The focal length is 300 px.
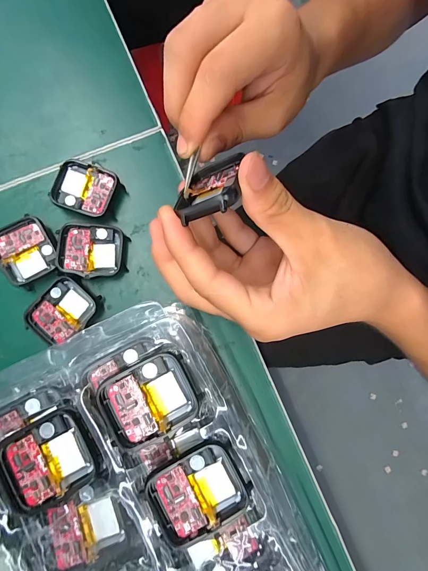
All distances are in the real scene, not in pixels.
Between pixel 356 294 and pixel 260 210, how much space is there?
6.9cm

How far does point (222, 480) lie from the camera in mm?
148

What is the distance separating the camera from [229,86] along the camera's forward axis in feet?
0.492

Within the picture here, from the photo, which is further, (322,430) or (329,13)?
(322,430)

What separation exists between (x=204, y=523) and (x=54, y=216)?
0.687 ft

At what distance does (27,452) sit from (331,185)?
0.379 m

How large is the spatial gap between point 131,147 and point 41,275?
117 millimetres

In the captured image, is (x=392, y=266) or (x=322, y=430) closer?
(x=392, y=266)

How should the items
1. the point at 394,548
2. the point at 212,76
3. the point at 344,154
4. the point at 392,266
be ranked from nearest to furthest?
the point at 212,76 → the point at 392,266 → the point at 344,154 → the point at 394,548

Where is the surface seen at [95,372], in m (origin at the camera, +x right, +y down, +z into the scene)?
(-0.062, 0.045, 0.157)

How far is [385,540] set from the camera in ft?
2.892

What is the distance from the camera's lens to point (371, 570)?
0.851 metres

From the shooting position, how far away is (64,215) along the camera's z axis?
0.710 feet

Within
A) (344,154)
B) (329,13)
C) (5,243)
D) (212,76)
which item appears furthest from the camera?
(344,154)

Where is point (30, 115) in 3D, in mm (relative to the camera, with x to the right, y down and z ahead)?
(-144, -134, 237)

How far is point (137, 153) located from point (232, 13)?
0.373ft

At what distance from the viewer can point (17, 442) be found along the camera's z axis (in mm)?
145

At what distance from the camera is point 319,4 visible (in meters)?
0.240

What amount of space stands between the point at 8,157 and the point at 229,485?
0.890ft

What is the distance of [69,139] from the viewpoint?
0.233m

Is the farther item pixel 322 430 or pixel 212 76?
pixel 322 430

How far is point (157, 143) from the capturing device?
23.3 centimetres

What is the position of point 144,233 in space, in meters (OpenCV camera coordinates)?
(-0.052, -0.039, 0.225)
